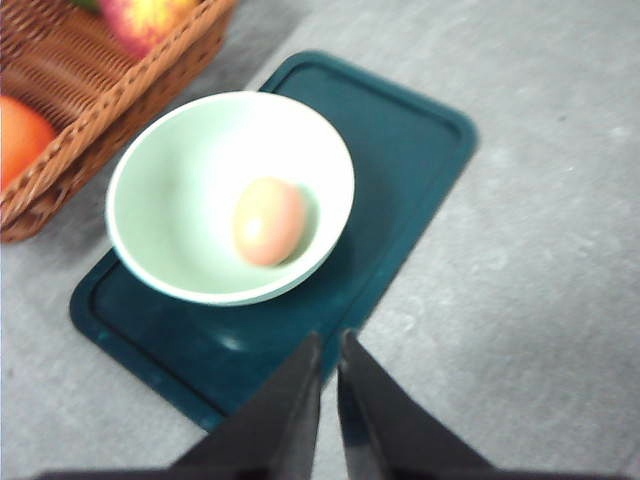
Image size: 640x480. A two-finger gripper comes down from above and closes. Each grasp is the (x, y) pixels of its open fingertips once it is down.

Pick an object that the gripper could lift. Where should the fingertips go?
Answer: [[384, 116], [418, 85]]

